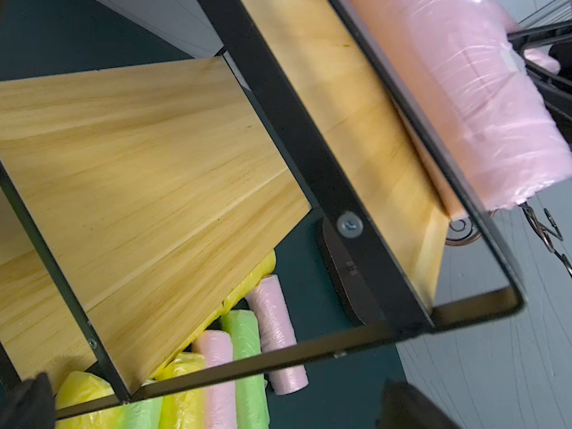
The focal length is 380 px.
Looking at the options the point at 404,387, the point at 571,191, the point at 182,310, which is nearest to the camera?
the point at 404,387

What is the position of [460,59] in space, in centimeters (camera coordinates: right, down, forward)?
(6.8, -6.0, 16.6)

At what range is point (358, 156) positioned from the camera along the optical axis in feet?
0.431

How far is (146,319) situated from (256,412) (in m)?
0.265

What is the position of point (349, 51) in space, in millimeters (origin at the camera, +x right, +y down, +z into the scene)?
(27, -70, 177)

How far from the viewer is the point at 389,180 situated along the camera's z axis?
0.145m

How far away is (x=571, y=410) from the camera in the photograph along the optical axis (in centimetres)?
71.7

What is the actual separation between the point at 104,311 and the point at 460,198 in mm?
193

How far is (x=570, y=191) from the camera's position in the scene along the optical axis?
2.535 ft

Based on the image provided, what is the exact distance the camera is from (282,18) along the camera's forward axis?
130mm

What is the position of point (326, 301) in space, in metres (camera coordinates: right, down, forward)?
(0.065, 0.145, 0.723)

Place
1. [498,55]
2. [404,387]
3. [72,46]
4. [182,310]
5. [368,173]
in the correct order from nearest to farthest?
1. [404,387]
2. [368,173]
3. [498,55]
4. [182,310]
5. [72,46]

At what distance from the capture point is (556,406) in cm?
72.8

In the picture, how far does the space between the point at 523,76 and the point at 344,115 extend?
8.4 cm

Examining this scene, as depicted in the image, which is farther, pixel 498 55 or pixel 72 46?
pixel 72 46

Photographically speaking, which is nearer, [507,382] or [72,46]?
[72,46]

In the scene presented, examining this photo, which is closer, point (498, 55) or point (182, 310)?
point (498, 55)

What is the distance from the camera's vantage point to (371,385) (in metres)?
0.728

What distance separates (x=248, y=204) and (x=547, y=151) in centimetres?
23.9

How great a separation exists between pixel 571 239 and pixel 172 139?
736 millimetres

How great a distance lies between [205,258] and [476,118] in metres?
0.199

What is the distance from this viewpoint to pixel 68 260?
0.205 m

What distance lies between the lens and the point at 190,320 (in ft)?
0.853
